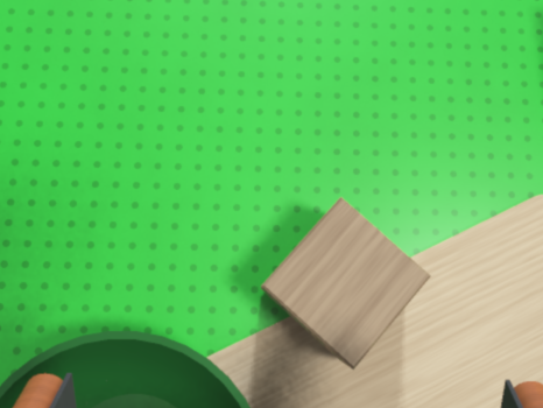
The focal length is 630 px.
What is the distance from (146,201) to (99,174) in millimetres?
24

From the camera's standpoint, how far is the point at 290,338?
0.910 feet

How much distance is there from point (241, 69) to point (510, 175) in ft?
0.45

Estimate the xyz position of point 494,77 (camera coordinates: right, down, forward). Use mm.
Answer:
(107, -61, 299)

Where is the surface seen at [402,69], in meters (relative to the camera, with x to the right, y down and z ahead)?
(0.063, -0.064, 0.299)

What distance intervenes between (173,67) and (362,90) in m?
0.09

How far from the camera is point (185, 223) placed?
0.29 meters

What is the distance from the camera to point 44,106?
0.29m

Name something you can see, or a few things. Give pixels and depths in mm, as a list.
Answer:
- block [345, 283]: 236 mm

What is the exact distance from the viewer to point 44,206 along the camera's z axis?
0.939 feet

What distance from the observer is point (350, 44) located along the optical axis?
0.987 feet

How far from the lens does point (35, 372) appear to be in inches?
9.57

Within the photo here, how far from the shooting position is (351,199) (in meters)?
0.29

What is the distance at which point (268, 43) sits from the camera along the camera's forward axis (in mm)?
300
